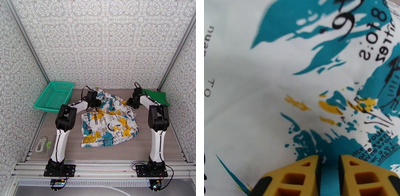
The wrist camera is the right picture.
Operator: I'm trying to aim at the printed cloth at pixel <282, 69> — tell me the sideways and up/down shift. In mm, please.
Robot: The end effector points straight at the printed cloth at pixel <282, 69> after shifting 26 millimeters to the left and 54 millimeters up.
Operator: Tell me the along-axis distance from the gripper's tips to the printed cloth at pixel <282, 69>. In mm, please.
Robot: The remaining forward travel before the fingers are even with the printed cloth at pixel <282, 69> is 24 millimeters.
